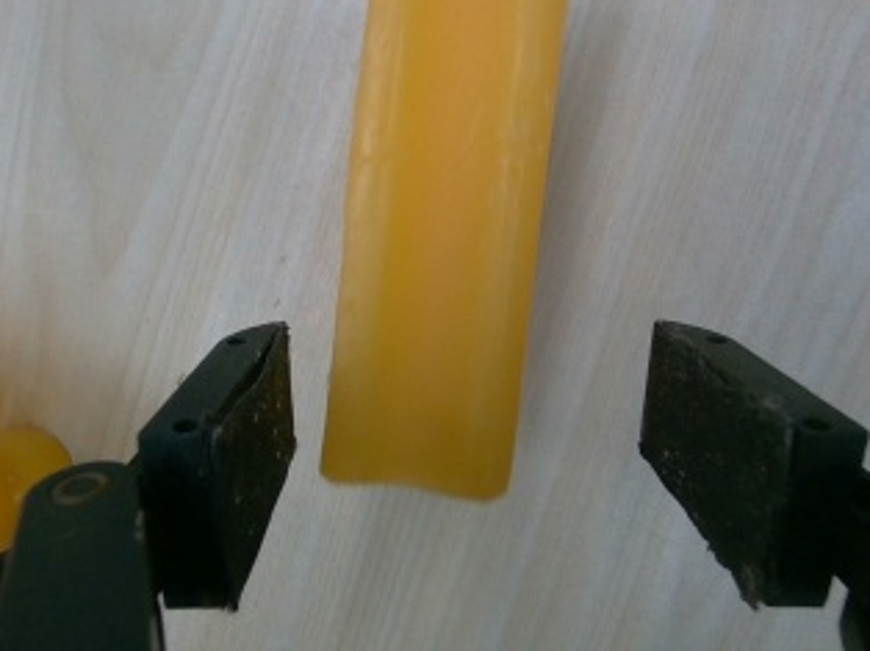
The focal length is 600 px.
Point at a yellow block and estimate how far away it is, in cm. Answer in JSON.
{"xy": [455, 103], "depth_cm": 12.1}
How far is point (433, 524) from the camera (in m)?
0.166
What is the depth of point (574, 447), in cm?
16.2
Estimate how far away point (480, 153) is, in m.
0.121
